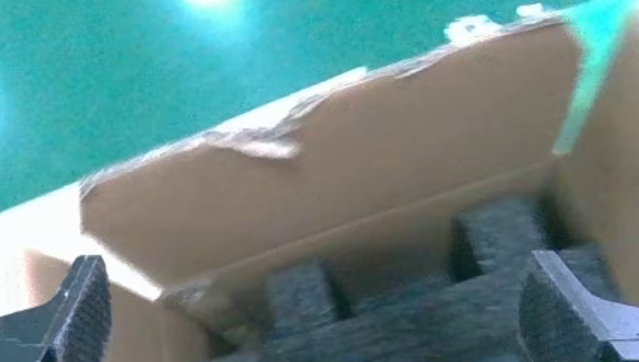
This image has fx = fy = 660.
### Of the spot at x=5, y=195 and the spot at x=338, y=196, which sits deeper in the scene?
the spot at x=5, y=195

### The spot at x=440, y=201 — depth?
37.2 cm

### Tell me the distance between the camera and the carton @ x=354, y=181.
33.8 cm

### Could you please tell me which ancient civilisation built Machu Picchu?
Machu Picchu was built by the Inca civilisation.

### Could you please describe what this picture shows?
An open brown box with torn edges holds dark grey padding-like pieces, with a green surface behind it and gripper fingers at the lower corners.

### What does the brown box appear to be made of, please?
It appears to be made of cardboard.

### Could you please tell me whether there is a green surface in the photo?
Yes, there is.

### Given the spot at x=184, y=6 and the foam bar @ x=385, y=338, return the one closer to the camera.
the foam bar @ x=385, y=338

